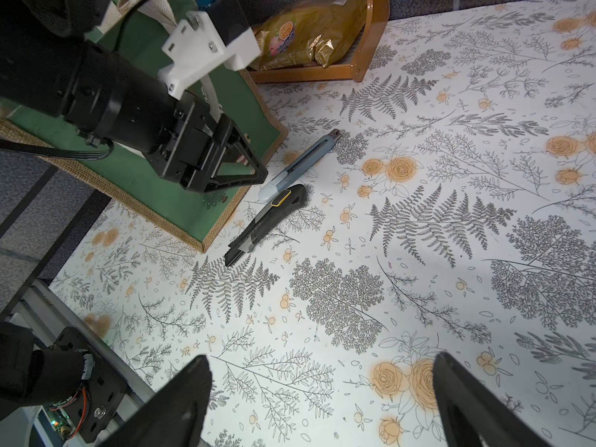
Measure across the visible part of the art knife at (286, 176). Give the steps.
Real size ≈ 16.9 cm
Edges: (258, 201), (340, 132)
Size in the image = √((340 − 258)² + (201 − 132)²) = 107 px
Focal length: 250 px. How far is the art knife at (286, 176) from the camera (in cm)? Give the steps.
Depth = focal length × real size / size in the image = 250 × 16.9 / 107 = 39.5 cm
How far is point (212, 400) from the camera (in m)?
0.297
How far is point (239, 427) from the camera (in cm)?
27.4
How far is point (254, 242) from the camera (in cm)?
36.9
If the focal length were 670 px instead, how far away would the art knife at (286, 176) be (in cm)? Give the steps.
Depth = focal length × real size / size in the image = 670 × 16.9 / 107 = 105.8 cm
